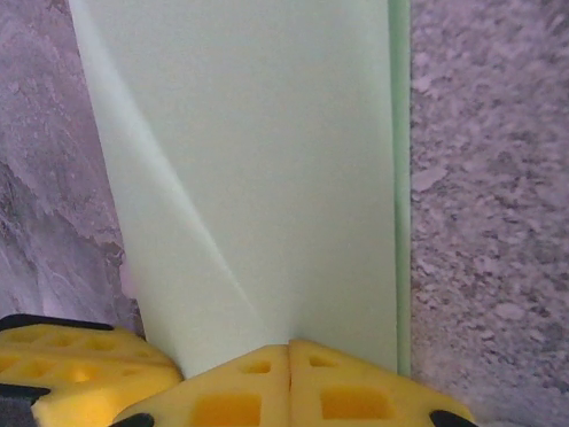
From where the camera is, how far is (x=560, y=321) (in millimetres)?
55

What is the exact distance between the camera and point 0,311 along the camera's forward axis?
0.374 metres

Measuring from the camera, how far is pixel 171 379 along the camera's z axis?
0.136 metres

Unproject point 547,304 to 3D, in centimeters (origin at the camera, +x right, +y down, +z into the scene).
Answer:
(3.3, 1.1, 5.5)

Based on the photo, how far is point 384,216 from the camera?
69mm

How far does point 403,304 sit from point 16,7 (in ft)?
0.543

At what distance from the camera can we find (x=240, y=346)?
4.38 inches

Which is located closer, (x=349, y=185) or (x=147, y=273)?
(x=349, y=185)

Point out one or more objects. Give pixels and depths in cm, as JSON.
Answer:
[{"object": "paper", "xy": [265, 113], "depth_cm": 8.0}]

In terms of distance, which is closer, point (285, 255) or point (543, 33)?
point (543, 33)

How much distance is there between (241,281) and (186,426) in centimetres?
4.2

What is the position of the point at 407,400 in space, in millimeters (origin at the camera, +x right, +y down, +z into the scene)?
(18, 28, 67)

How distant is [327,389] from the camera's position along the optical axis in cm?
7.2

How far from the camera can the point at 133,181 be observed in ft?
0.416

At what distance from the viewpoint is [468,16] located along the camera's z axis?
2.02 inches

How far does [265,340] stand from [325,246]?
3.4cm

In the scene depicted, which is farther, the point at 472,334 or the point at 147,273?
the point at 147,273
